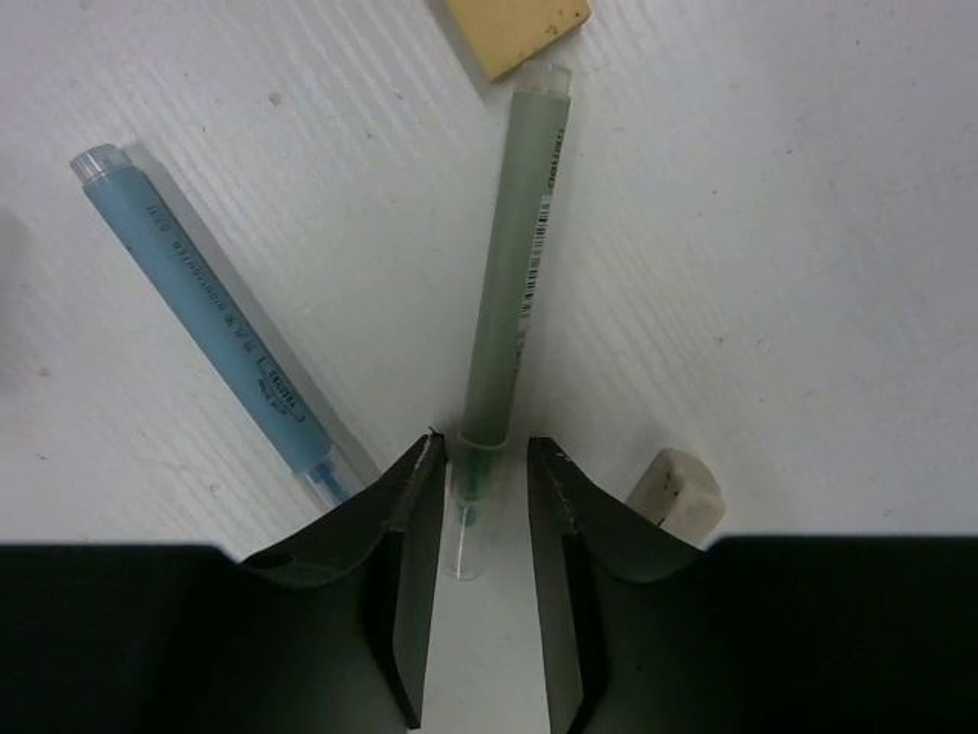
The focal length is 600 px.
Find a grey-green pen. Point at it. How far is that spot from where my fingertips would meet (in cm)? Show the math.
Where the fingertips would meet: pixel (484, 449), depth: about 14.9 cm
Grey-green pen: pixel (541, 100), depth: about 11.5 cm
Forward = object depth - fingertip depth = 11.5 - 14.9 = -3.4 cm
Right of the fingertips: about 1.1 cm
Down from the fingertips: about -7.1 cm
Distance = sqrt(forward^2 + right^2 + down^2) = sqrt((-3.4)^2 + 1.1^2 + (-7.1)^2) = 7.9 cm
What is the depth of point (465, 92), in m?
0.120
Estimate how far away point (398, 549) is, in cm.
7.9
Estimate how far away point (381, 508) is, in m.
0.095
